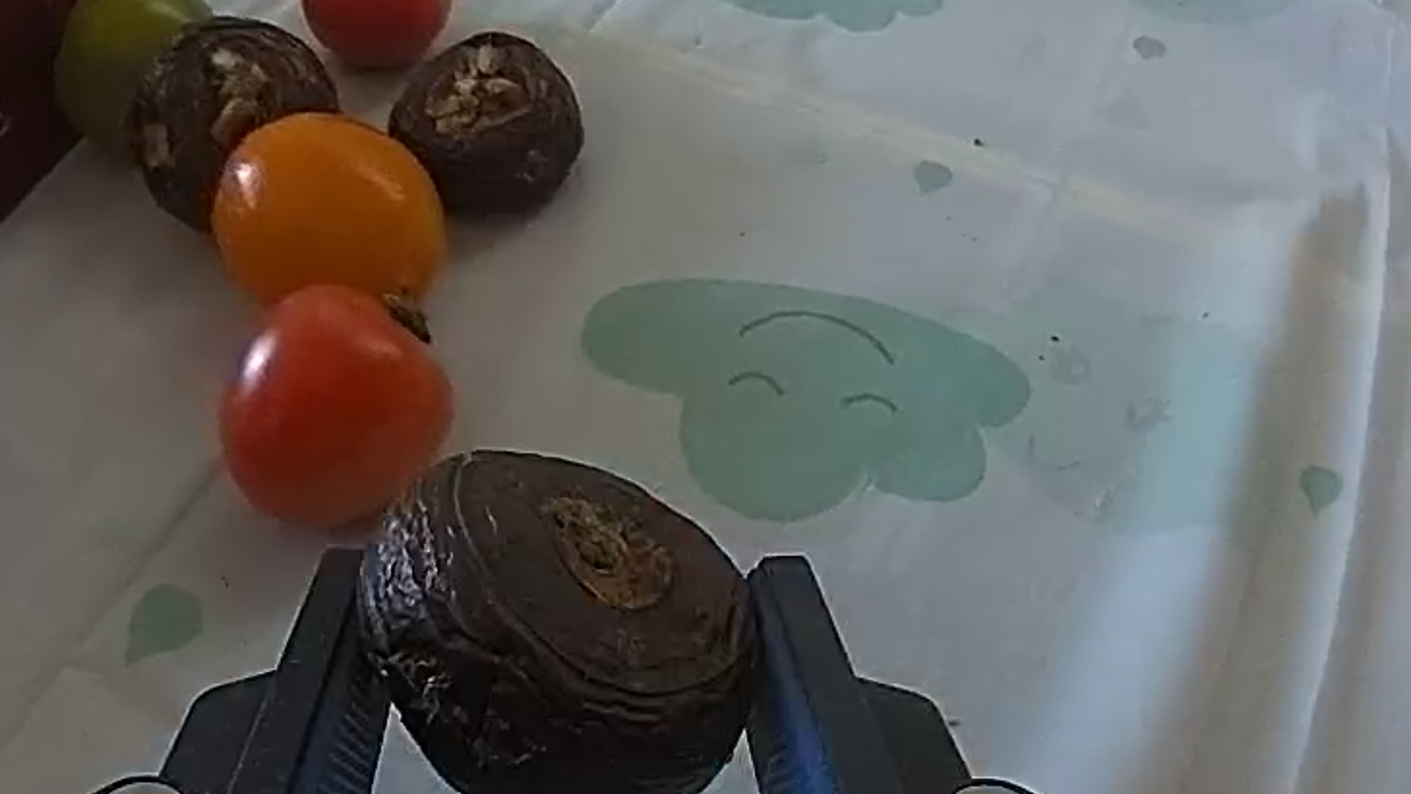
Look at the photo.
Input: Which way should the camera pan to bring the green tomato at x=128, y=16 to the middle of the frame: left or right?
A: right
B: left
Output: B: left
Input: As the camera sees it, on which side, right or left, is the dark wrinkled fruit at x=558, y=638 free to be touched without a sideways swipe also catching the green tomato at x=128, y=16?
A: left
B: right
Output: B: right
